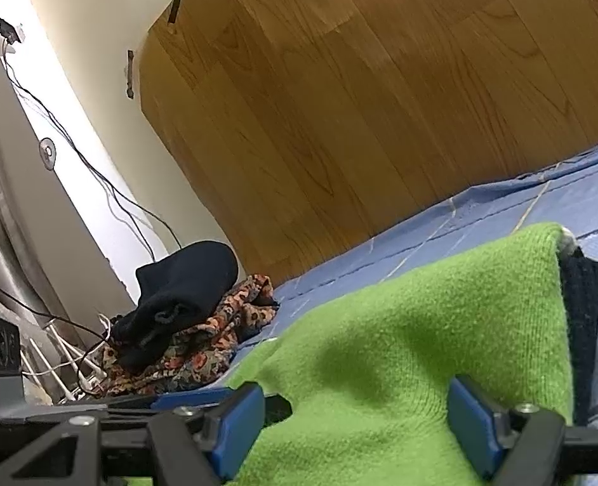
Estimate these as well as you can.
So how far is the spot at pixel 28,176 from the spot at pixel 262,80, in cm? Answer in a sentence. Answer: A string stretched from the spot at pixel 28,176 to the spot at pixel 262,80 would measure 70.0 centimeters.
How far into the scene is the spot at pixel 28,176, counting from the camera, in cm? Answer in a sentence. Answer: The range from the camera to the spot at pixel 28,176 is 105.1 centimeters.
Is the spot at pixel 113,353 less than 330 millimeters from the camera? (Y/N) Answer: N.
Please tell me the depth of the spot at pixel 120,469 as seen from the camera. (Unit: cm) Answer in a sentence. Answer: Along the camera's viewing axis, the spot at pixel 120,469 is 8.0 centimeters out.
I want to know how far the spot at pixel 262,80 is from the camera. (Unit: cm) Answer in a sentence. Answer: The range from the camera to the spot at pixel 262,80 is 74.6 centimeters.
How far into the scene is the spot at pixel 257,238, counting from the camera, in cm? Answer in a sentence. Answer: Relative to the camera, the spot at pixel 257,238 sits at a depth of 90.9 centimeters.
